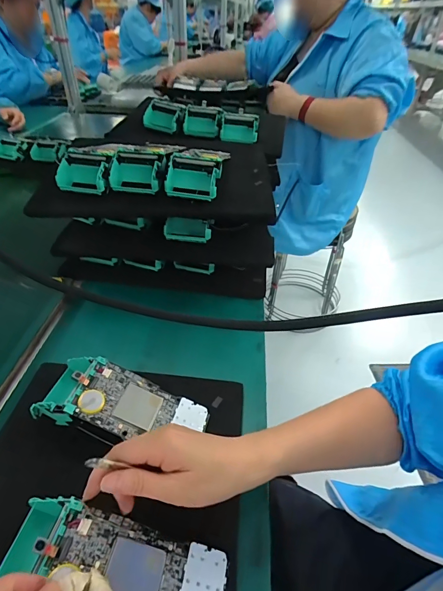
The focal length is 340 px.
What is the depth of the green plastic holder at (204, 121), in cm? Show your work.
Edge pixels: (183, 122), (220, 122)
True span ≈ 7.3 cm
Span in pixels = 220 − 183 = 37 px
Depth = focal length × true span ÷ span in pixels = 340 × 7.3 ÷ 37 = 67.1 cm
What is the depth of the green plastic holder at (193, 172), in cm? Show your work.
Edge pixels: (165, 175), (221, 175)
True span ≈ 7.5 cm
Span in pixels = 221 − 165 = 56 px
Depth = focal length × true span ÷ span in pixels = 340 × 7.5 ÷ 56 = 45.5 cm
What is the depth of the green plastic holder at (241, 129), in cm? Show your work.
Edge pixels: (221, 126), (258, 130)
True span ≈ 7.1 cm
Span in pixels = √((258 − 221)² + (130 − 126)²) = 37 px
Depth = focal length × true span ÷ span in pixels = 340 × 7.1 ÷ 37 = 65.2 cm
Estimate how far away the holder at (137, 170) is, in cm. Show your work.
Edge pixels: (109, 170), (164, 170)
True span ≈ 7.7 cm
Span in pixels = 164 − 109 = 55 px
Depth = focal length × true span ÷ span in pixels = 340 × 7.7 ÷ 55 = 47.6 cm
